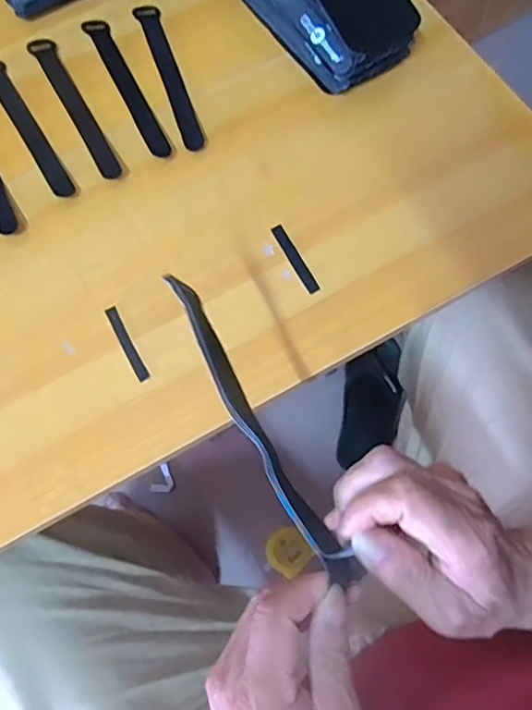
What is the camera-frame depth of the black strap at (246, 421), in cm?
30.0
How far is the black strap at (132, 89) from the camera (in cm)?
53.4
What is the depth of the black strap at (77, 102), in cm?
52.5
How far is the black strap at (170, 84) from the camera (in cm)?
53.6
